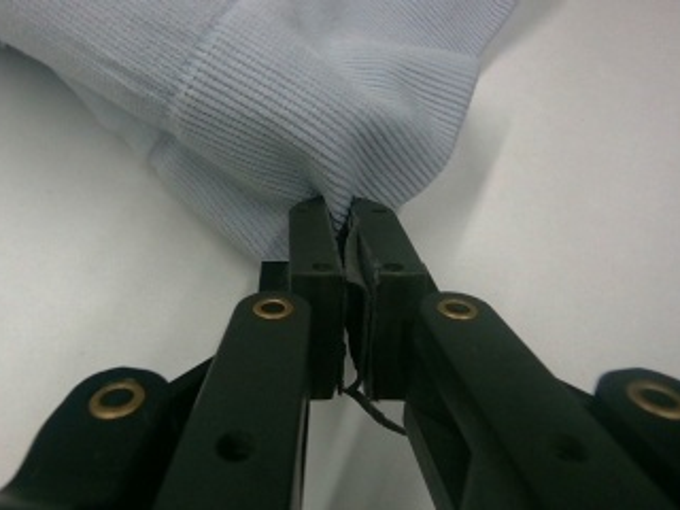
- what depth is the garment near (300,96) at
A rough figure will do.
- Approximately 9 centimetres.
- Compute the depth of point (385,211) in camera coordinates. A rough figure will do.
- 10 centimetres, roughly.
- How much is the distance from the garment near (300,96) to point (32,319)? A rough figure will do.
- It's about 8 centimetres.
